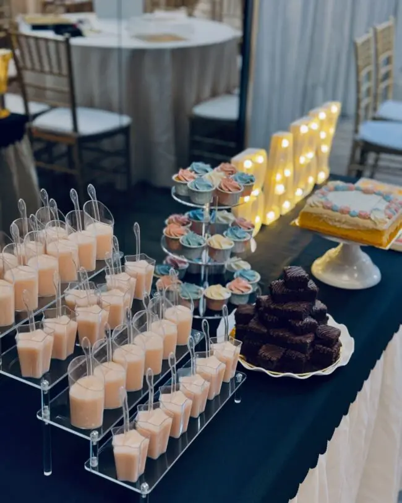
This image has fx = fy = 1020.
Ignore everything else; how wide is the tiered cupcake stand at (205, 261), in feet?
0.8
How long is it, the white scalloped plate, in feet?
0.8
Longest side of the plastic dessert cup at (85, 396) — how long, in feet?
0.4
How far does the white scalloped plate at (323, 372) sit from the white cake stand at (346, 266), in feet?
1.4
Work out how far the white scalloped plate is from the camera's viewpoint. (Unit: feet)
6.0
Tell me the distance from the viewpoint to the tiered cupcake stand at (205, 261). (Unit: feet)
6.6
